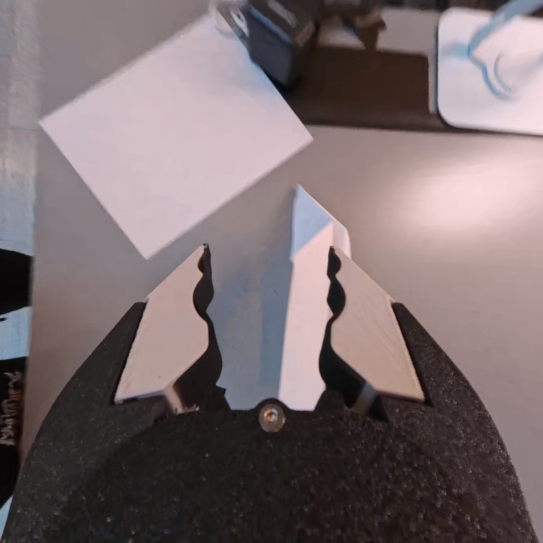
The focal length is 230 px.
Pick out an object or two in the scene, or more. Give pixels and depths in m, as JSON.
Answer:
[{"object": "dark small box", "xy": [273, 47], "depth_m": 0.271}]

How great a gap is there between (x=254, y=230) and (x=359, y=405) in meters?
0.260

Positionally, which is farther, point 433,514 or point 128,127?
point 128,127

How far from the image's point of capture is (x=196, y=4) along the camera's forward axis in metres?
0.306

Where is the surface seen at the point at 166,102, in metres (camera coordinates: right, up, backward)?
(-0.138, 0.222, -0.299)

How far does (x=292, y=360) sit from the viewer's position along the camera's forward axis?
0.301 meters

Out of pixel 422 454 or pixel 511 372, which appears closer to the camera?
pixel 422 454

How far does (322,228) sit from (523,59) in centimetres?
39.7

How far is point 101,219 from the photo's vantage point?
0.947 ft

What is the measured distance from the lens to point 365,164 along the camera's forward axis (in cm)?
31.8

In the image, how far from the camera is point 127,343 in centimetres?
7.4

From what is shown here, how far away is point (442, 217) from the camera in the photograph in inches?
12.74

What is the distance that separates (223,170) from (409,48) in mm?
322

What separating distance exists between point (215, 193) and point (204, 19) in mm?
237

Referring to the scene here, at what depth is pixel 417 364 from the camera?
0.222 feet

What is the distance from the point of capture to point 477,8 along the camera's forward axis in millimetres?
350

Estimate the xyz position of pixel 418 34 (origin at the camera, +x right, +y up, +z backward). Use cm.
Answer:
(21.2, 34.1, -32.9)

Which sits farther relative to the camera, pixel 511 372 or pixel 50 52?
pixel 511 372
